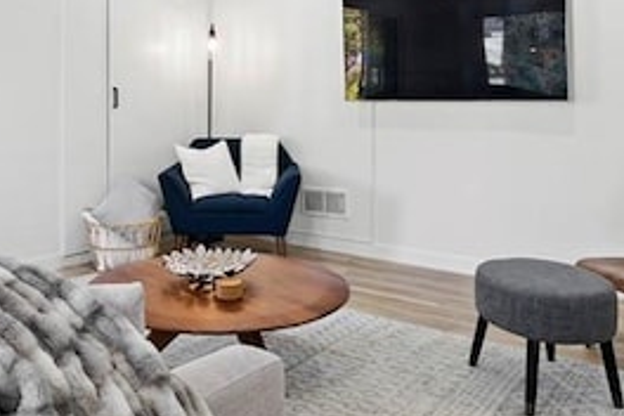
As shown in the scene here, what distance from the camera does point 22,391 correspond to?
856 mm

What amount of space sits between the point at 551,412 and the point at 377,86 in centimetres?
256

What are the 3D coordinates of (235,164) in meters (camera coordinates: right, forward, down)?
(-0.61, 5.09, -0.35)

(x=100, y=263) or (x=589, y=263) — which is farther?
(x=100, y=263)

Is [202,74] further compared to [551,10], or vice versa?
[202,74]

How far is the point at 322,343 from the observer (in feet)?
10.8

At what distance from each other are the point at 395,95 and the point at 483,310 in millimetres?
2113

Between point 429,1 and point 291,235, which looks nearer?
point 429,1

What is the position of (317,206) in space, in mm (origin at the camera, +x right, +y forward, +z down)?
(20, 5116, -36)

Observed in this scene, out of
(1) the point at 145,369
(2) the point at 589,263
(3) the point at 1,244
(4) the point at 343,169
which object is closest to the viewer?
(1) the point at 145,369

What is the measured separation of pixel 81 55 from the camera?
434 centimetres

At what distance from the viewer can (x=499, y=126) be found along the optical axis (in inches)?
171

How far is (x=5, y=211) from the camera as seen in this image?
13.1ft

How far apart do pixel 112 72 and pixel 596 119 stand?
3.17 metres

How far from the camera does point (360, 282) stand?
432 cm

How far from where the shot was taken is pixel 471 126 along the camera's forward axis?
444cm

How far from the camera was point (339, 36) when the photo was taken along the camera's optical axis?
4845 millimetres

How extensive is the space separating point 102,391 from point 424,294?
10.7 ft

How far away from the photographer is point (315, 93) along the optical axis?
501cm

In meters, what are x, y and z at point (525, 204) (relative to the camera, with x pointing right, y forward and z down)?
(1.29, 4.32, -0.06)

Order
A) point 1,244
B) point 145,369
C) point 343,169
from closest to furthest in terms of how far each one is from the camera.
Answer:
1. point 145,369
2. point 1,244
3. point 343,169

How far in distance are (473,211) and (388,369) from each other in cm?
177

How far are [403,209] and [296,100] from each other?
1.16 meters
